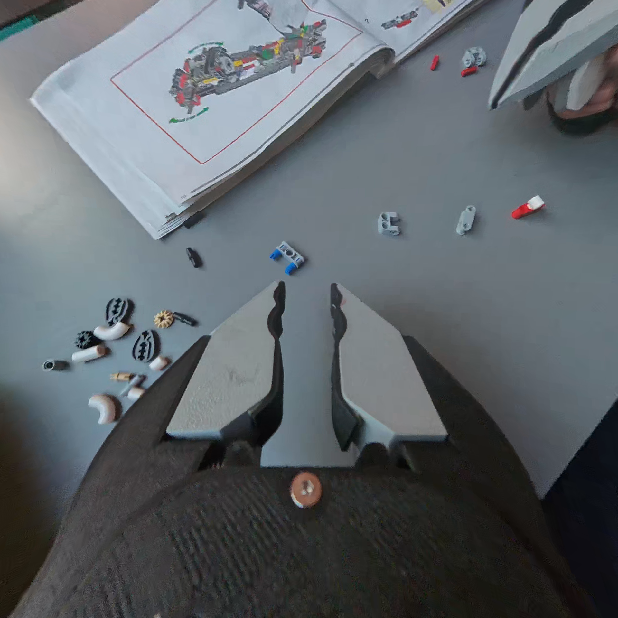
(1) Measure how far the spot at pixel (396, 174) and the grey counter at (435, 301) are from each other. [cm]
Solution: 11.4 cm
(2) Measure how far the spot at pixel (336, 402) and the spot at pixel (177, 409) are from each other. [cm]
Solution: 4.3 cm
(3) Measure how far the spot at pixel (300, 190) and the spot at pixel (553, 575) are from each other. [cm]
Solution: 22.9 cm
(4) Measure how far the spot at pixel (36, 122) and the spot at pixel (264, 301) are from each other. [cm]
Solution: 29.1 cm
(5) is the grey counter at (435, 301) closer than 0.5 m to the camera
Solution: yes
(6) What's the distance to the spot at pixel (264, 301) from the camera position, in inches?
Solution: 4.4 in
